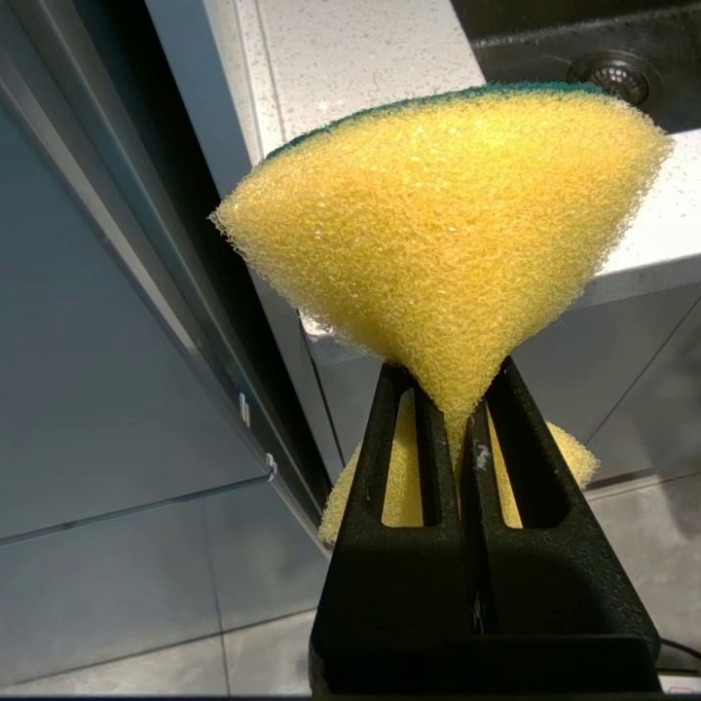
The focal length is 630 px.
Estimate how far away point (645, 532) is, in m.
1.090
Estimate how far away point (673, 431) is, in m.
0.830
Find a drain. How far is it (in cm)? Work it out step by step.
Location: (614, 71)
Opposite edges: (578, 59), (660, 90)
Size in pixels = √((660 - 578)² + (90 - 59)²) = 88 px
Actual size ≈ 11.1 cm
Distance from the camera = focal length × actual size / size in pixels = 630 × 11.1 / 88 = 79.5 cm
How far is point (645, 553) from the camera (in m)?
1.073
